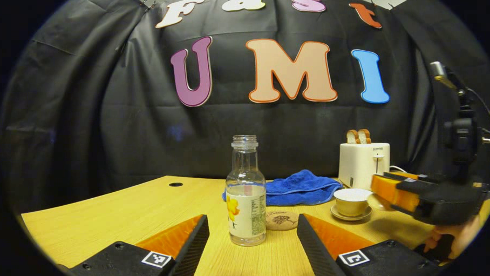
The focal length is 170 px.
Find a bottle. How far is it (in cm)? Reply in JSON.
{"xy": [246, 184], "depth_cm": 22.8}
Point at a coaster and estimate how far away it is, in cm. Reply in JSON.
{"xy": [368, 210], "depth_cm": 27.8}
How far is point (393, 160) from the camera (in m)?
0.54
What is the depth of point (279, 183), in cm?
51.3
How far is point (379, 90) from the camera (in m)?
0.55
